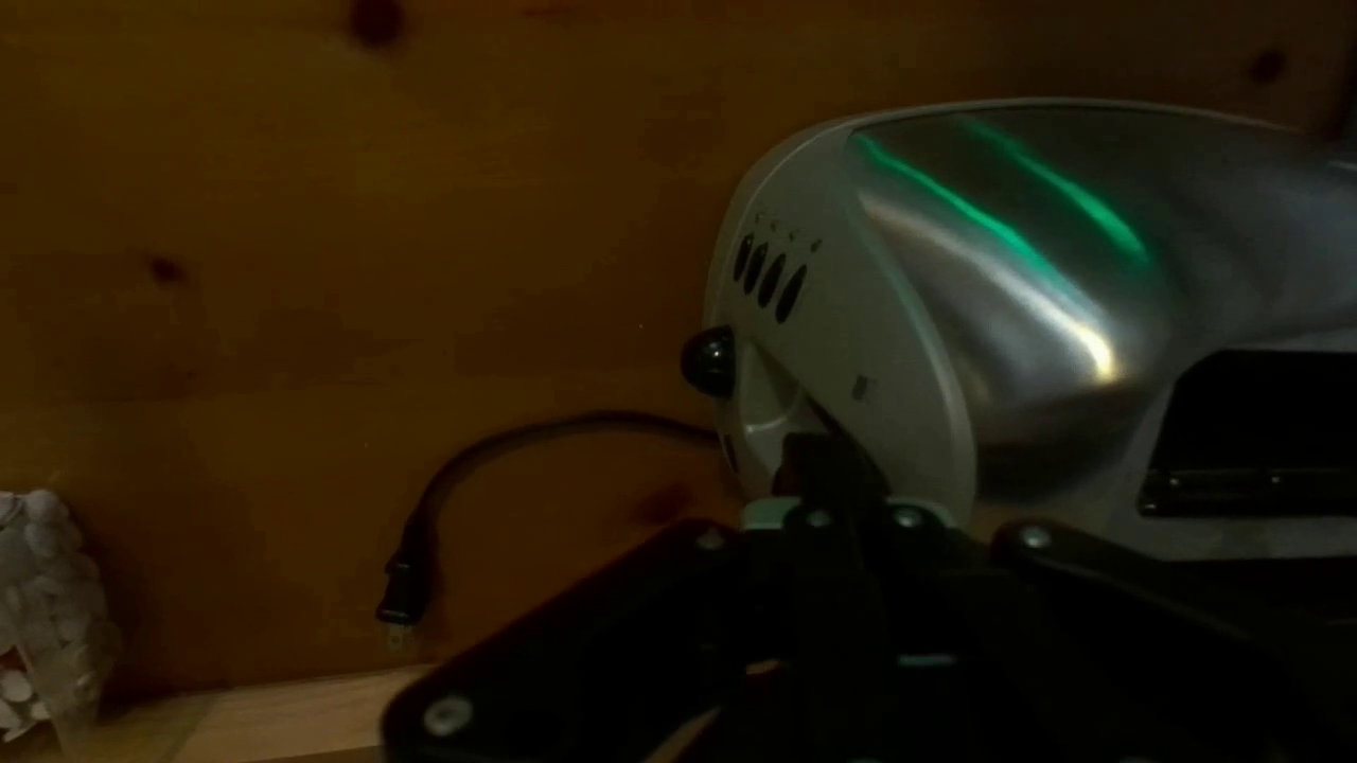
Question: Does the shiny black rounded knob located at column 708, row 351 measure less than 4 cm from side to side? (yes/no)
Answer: Yes

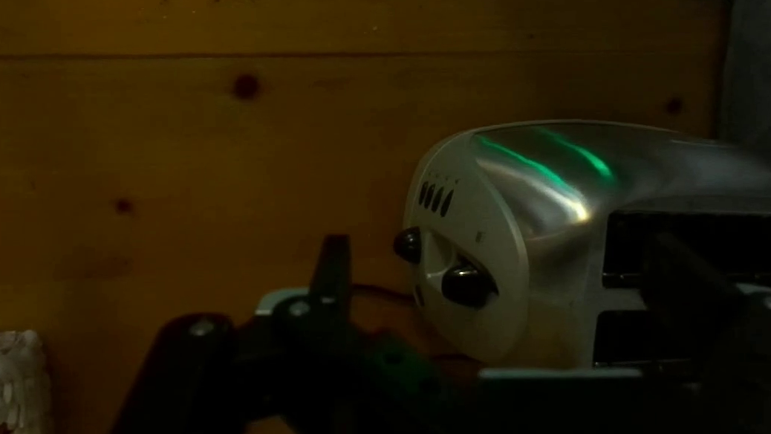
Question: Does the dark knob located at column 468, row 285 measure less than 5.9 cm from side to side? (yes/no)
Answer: Yes

